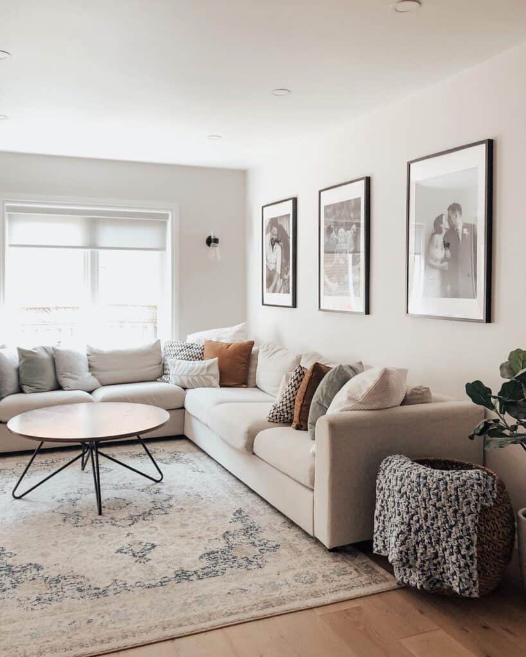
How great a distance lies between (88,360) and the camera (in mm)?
5523

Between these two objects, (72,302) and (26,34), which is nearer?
(26,34)

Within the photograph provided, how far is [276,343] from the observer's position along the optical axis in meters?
5.68

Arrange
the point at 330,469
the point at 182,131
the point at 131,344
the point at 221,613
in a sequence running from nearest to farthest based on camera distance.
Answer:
the point at 221,613
the point at 330,469
the point at 182,131
the point at 131,344

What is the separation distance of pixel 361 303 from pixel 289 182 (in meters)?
1.61

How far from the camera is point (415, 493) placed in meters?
2.63

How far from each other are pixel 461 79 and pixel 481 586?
262 centimetres

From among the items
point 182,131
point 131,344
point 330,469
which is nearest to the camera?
point 330,469

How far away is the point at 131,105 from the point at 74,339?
2538 mm

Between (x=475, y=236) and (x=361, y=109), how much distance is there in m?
1.38

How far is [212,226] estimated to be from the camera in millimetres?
6426

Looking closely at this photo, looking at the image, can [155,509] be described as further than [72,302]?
No

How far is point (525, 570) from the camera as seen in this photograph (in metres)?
2.66

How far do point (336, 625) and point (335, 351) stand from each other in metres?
2.59

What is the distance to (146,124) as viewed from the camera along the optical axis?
4.64 metres

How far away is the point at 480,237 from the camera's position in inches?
133

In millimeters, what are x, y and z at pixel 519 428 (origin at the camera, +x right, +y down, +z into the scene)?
(1289, 505, 3201)

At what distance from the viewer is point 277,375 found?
4988 mm

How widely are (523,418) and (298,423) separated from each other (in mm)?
1448

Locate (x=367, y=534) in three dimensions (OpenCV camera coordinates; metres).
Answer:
(0.51, 1.01, 3.10)

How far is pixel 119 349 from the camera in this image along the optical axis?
18.5ft

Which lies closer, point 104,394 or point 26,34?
point 26,34

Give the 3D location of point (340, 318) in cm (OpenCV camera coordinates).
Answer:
(58, -7, 477)
